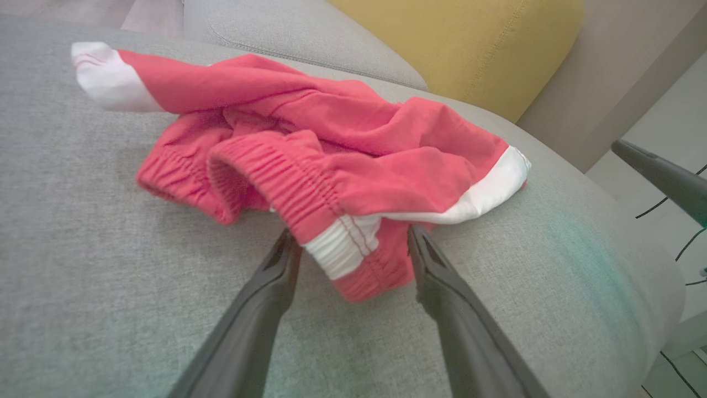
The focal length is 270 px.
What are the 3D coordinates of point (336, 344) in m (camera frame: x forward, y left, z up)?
(0.114, 0.008, -0.056)

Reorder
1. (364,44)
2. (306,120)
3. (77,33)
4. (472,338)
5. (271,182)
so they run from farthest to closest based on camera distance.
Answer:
(364,44) → (77,33) → (306,120) → (271,182) → (472,338)

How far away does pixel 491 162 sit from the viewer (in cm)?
25.4

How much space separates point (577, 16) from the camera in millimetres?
642

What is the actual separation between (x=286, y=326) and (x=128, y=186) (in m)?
0.10

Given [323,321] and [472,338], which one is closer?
[472,338]

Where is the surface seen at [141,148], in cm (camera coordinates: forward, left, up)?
(13.9, 11.2, 3.3)

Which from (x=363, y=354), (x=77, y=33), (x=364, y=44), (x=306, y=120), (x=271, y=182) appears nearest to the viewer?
(x=271, y=182)

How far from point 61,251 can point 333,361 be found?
11.2 centimetres

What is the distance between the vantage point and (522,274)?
0.19 m

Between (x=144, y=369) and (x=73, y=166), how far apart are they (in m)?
0.10

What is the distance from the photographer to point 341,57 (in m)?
0.57

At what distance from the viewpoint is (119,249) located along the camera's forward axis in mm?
104

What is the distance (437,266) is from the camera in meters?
0.08

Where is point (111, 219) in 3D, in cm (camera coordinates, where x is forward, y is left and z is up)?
(11.0, 10.2, -0.4)

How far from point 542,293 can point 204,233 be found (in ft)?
0.72

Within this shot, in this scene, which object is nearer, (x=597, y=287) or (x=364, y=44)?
(x=597, y=287)

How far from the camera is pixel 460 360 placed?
64mm

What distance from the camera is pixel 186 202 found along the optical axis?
10.9 centimetres

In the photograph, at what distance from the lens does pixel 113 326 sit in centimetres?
8.8

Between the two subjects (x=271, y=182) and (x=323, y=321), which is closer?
(x=271, y=182)

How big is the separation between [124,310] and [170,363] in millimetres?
26

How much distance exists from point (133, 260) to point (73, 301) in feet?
0.07
